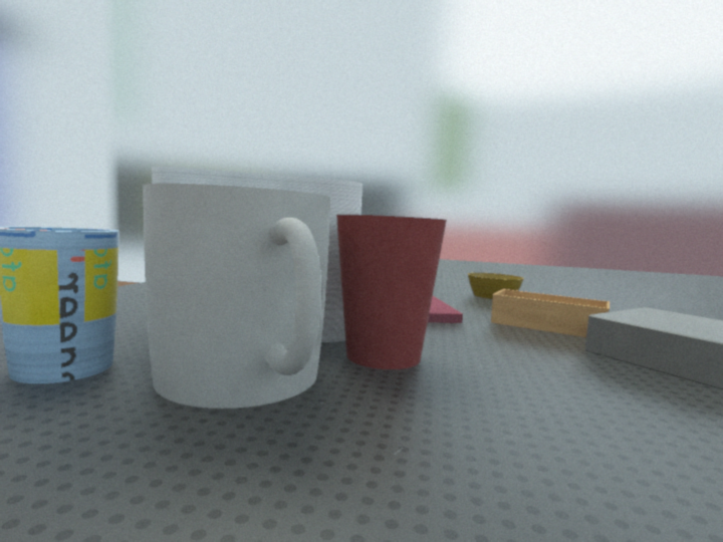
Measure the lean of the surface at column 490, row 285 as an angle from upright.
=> 18 degrees.
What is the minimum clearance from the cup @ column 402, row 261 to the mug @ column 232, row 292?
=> 0.5 inches.
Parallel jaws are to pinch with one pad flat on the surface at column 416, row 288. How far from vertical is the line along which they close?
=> 83 degrees.
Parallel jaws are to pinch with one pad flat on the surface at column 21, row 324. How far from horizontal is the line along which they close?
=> 4 degrees.
